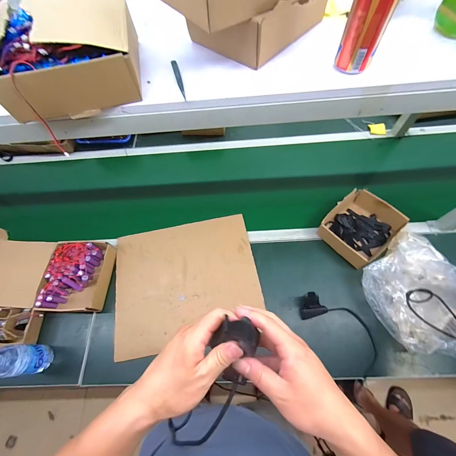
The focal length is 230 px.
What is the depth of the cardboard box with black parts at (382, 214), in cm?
76.3
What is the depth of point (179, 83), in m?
0.400
